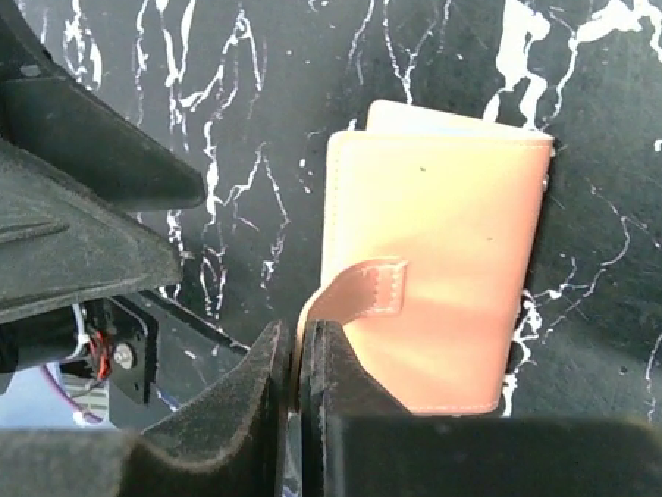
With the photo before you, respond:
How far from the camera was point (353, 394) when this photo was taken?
0.306ft

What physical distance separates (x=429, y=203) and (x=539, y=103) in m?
0.06

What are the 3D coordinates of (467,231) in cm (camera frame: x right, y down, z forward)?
(4.6, -0.6, 19.4)

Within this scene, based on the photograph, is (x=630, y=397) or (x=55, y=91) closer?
(x=630, y=397)

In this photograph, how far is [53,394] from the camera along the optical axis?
1.710 ft

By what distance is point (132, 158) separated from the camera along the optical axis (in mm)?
235

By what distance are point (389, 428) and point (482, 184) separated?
0.545ft

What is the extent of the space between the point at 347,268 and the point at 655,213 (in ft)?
0.33

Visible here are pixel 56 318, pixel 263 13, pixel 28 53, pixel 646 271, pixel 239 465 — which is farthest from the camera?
pixel 56 318

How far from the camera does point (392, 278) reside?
19.3cm

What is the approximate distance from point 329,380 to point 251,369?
0.02 m

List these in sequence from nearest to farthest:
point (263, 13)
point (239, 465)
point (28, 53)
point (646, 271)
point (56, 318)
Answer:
point (239, 465)
point (646, 271)
point (28, 53)
point (263, 13)
point (56, 318)

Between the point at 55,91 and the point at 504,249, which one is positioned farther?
the point at 55,91

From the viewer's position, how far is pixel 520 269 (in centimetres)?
20.5

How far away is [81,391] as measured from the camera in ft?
1.58

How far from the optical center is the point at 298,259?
29.4 centimetres

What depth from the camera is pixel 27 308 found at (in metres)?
0.16

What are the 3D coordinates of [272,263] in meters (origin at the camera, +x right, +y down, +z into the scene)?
(-0.031, 0.008, 0.307)

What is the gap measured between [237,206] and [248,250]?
0.99 inches

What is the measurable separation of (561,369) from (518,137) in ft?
0.29

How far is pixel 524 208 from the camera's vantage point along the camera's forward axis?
197mm

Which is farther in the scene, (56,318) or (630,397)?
(56,318)

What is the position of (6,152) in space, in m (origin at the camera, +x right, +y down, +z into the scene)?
(-0.086, -0.025, 0.152)
